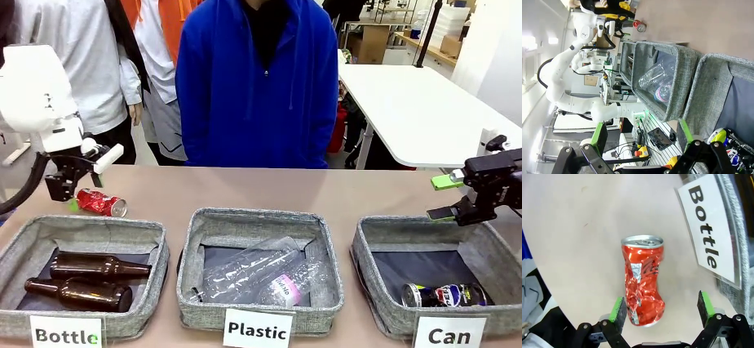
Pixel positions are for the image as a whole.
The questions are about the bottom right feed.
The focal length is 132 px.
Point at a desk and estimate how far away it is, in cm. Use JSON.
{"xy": [576, 228], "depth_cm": 18.8}
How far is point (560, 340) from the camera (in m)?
0.305
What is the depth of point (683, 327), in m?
0.228
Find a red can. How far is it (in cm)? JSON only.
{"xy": [643, 282], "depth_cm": 16.0}
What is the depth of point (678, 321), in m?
0.223
